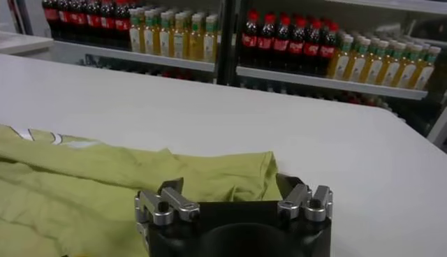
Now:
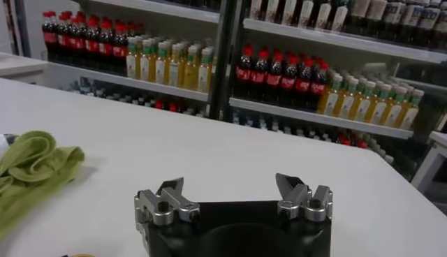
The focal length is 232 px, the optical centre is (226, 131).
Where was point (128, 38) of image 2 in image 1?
[129, 10]
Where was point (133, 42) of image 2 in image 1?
[135, 14]
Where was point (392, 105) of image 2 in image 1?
[406, 64]
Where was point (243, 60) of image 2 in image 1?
[249, 26]
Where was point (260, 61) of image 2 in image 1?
[267, 25]
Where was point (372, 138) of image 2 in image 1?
[384, 102]
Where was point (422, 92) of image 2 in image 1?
[439, 49]
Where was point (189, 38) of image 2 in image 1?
[192, 7]
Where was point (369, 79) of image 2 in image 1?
[381, 39]
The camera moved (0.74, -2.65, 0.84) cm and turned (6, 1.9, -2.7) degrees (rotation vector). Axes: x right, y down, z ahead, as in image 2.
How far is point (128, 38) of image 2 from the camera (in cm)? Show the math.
In image 1: (129, 10)
Lens distortion: small
Without the rotation = (129, 10) rotated by (-6, -1.9, 2.7) degrees = (130, 34)
Parallax in y = 34 − 38 = -4 px, too small to triangulate
Estimated depth ≈ 109.6 cm
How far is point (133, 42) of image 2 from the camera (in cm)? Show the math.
In image 1: (135, 14)
Lens distortion: small
Without the rotation = (135, 14) rotated by (-6, -1.9, 2.7) degrees = (135, 38)
Parallax in y = 38 − 42 = -4 px, too small to triangulate
Estimated depth ≈ 109.4 cm
